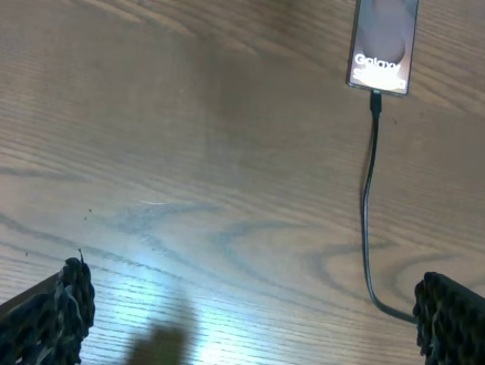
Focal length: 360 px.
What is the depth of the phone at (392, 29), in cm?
46.4
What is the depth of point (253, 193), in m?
0.41
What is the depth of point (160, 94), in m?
0.40
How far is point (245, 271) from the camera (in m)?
0.40
